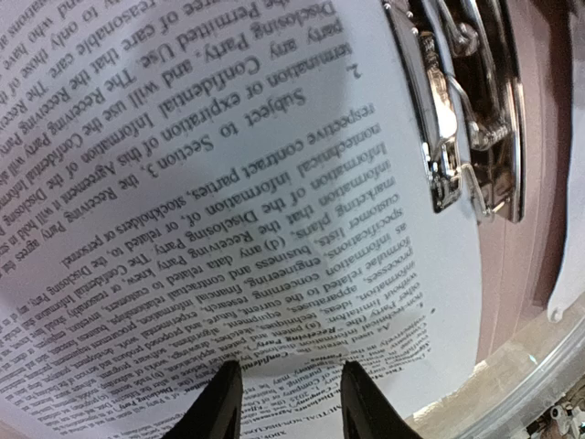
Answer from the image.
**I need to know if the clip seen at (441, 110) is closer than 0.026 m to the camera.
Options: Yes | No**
No

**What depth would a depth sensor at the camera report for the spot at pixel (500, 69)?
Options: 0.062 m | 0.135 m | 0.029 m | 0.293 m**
0.062 m

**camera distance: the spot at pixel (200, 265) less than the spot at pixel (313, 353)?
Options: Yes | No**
Yes

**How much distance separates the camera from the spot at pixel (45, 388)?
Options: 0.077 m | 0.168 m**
0.077 m

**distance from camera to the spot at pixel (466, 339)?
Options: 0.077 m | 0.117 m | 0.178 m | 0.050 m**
0.117 m

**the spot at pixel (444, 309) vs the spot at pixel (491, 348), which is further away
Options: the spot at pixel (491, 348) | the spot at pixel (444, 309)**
the spot at pixel (491, 348)

